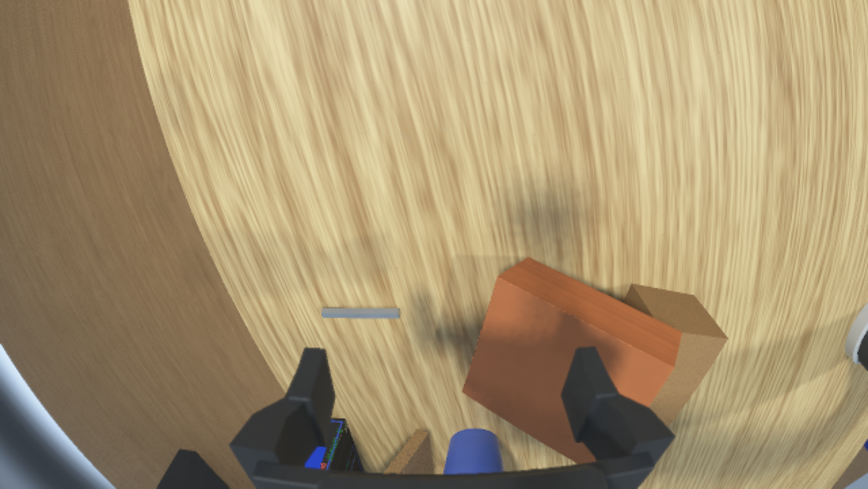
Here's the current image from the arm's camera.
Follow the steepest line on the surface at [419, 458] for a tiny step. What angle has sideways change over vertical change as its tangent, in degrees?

24

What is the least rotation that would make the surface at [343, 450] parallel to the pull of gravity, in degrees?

1

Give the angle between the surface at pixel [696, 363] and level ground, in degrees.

0

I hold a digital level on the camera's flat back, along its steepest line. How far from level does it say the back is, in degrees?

26

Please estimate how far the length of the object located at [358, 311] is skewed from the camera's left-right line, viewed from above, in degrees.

4

